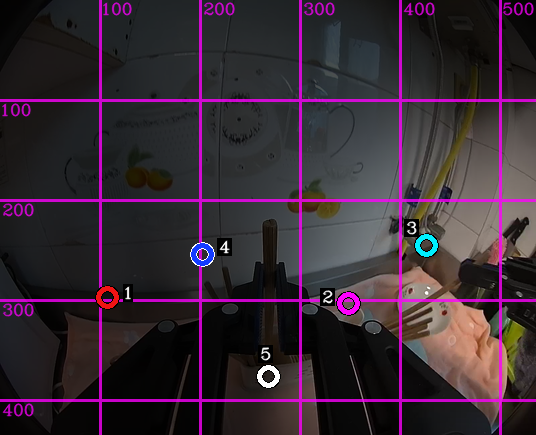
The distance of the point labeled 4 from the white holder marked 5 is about 209 millimetres.
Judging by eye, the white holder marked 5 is 226 millimetres from the camera.
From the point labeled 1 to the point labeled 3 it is 824 millimetres.
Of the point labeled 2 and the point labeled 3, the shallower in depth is the point labeled 2.
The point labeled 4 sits 300 millimetres from the camera.
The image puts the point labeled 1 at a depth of 267 millimetres.
